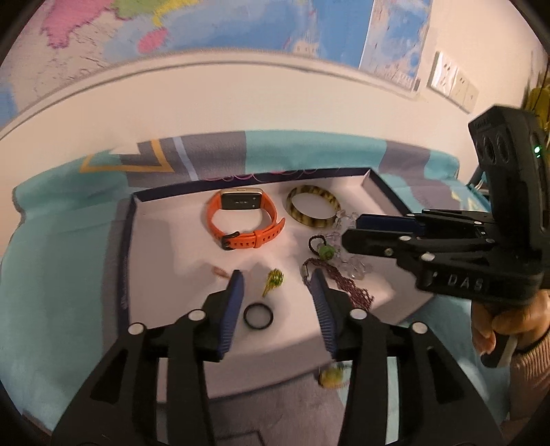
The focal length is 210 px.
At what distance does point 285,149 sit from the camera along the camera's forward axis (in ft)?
0.92

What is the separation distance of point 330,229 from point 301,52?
223 millimetres

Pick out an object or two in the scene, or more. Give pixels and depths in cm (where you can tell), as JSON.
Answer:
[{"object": "shallow white tray", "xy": [165, 240], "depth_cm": 17.4}, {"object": "dark red chain", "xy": [345, 282]}, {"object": "black ring", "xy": [259, 316]}, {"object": "orange watch", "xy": [246, 220], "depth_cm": 20.9}, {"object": "tortoiseshell bangle", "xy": [313, 209]}, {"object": "green-yellow ornament", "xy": [273, 280], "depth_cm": 16.5}]

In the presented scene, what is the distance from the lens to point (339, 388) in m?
0.11

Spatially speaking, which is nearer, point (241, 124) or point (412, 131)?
point (241, 124)

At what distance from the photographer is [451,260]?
0.08 metres

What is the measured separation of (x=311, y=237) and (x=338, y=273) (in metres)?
0.04

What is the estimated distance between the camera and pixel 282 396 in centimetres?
10.8

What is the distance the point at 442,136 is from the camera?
0.37 metres

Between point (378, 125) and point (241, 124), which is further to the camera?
point (378, 125)

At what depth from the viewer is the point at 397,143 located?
35.0cm

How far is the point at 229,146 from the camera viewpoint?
254mm

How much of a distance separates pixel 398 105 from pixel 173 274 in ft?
1.38

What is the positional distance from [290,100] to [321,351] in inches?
11.30

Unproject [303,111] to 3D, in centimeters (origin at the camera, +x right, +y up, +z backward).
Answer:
(3.8, 15.5, -26.9)

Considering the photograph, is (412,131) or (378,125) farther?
(412,131)

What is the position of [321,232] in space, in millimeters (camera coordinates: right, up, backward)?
(45, -11, -210)

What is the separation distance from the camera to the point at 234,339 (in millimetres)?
131
